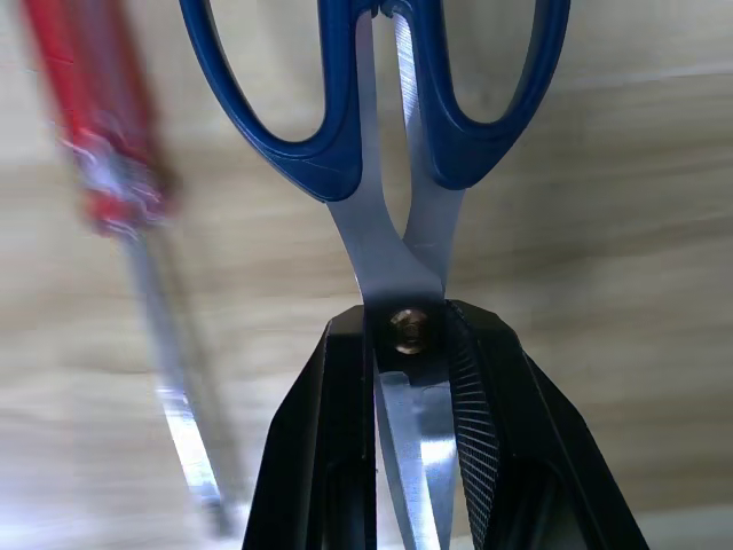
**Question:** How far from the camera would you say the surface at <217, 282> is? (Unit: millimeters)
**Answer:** 140 millimeters

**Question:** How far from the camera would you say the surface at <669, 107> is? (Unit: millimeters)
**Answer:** 134 millimeters

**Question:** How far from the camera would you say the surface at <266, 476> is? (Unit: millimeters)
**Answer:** 61 millimeters

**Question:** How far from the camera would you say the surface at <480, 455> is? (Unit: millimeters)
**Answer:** 71 millimeters

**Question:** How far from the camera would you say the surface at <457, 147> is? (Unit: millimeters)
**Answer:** 84 millimeters

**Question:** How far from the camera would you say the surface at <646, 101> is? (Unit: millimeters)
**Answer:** 133 millimeters

